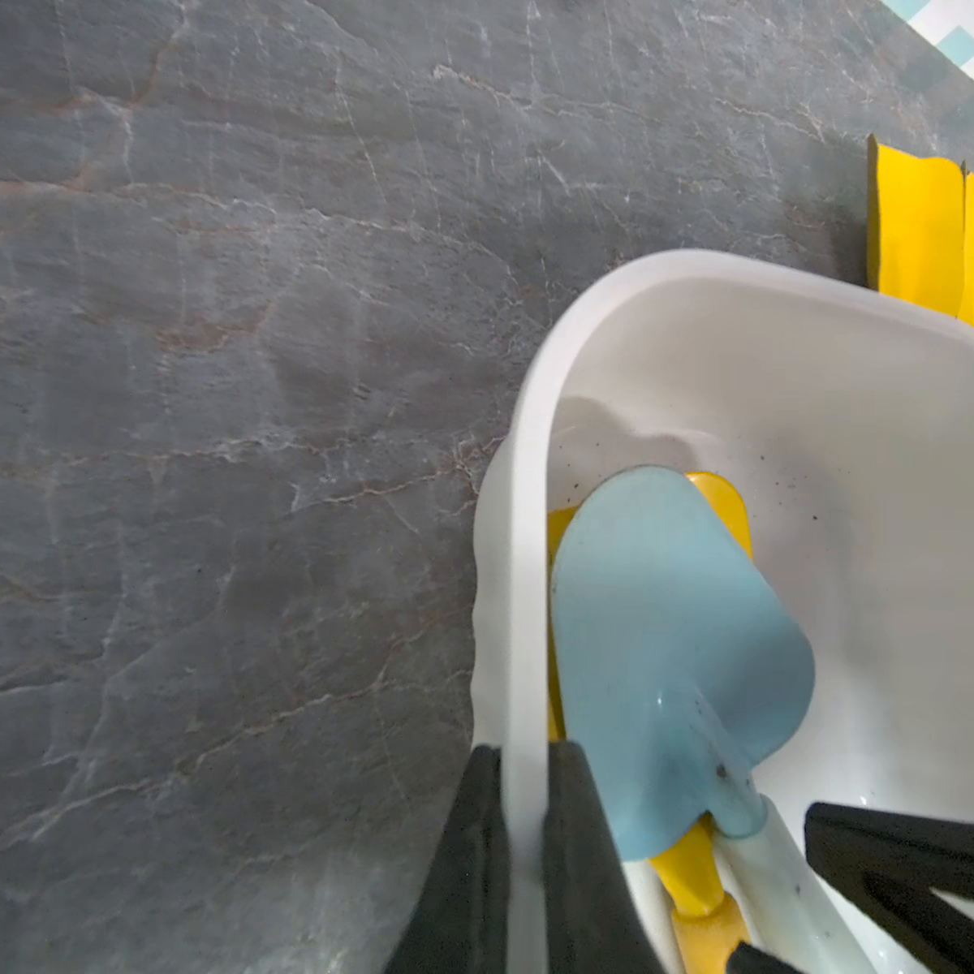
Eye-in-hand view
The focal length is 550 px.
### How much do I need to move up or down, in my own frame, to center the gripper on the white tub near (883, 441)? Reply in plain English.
Jog 18 millimeters up.

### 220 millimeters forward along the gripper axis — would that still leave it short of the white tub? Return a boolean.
False

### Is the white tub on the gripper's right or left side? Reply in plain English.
Easy: right.

